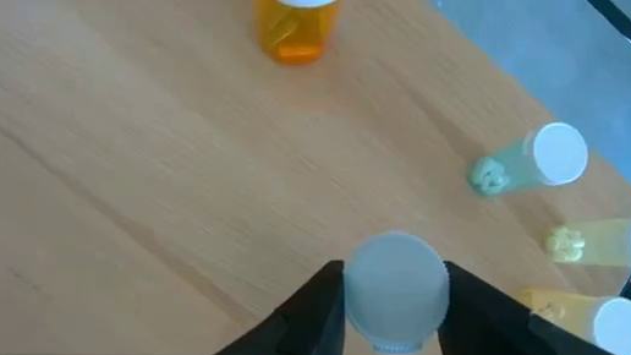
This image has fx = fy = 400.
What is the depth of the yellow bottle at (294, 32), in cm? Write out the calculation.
True span ~ 3.6 cm
Edges: (258, 32), (330, 32)
Span in the image = 330 - 258 = 72 px
Distance = focal length * true span / span in the image = 400 * 3.6 / 72 = 20.0 cm
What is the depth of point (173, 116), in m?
0.194
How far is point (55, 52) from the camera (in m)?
0.187
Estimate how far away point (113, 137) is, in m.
0.188
